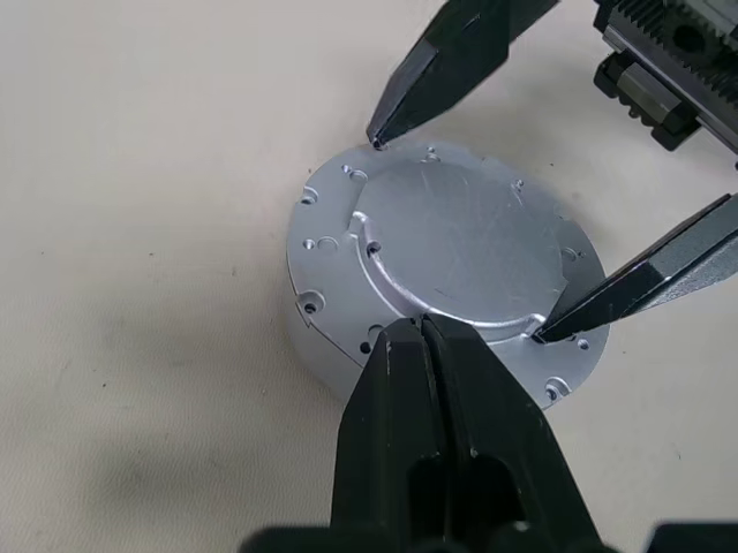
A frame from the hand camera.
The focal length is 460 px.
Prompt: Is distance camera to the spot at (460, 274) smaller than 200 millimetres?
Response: Yes.

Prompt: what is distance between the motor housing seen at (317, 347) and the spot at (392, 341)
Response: Around 41 millimetres, point to point.

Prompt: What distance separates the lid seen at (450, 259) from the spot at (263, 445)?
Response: I get 72 millimetres.

